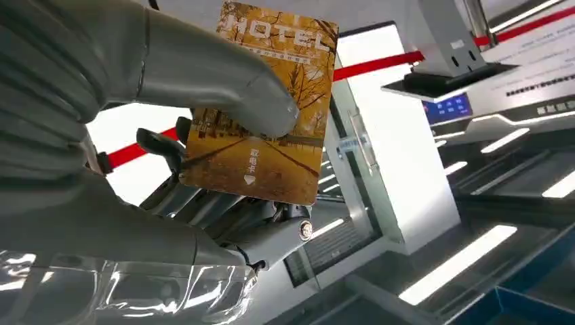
> What is the Euclidean distance between the point at (407, 144) and the point at (407, 198), in m?
0.7
> Distance of the point at (297, 307) relative to the point at (397, 171), in m?
2.0
> Compute the depth of the point at (397, 171) in camera coordinates. I need it in m.
3.5
> Compute the depth of the point at (463, 112) in camera coordinates. I need it in m.
8.1
> What's the range from the camera to the point at (337, 112), in m?
3.9
> Estimate the distance from the camera to the point at (407, 144). I need it in m.
3.6
> Is it more than 6 m from the camera to the point at (297, 307)? Return a boolean.
false
